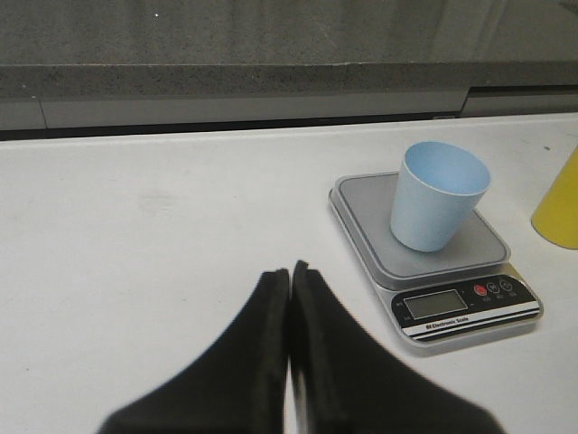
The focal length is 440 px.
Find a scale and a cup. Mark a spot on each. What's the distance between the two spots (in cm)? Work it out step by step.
Scale: pixel (458, 294), depth: about 40.2 cm
Cup: pixel (442, 181), depth: about 42.2 cm
Difference in the image plane: about 10.3 cm
Depth difference = 42.2 - 40.2 = 2.0 cm
Distance = sqrt(difference in the image plane^2 + depth difference^2) = sqrt(10.3^2 + 2.0^2) = 10.5 cm
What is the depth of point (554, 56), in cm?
68.1
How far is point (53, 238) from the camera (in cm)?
42.9
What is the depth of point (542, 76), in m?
0.68
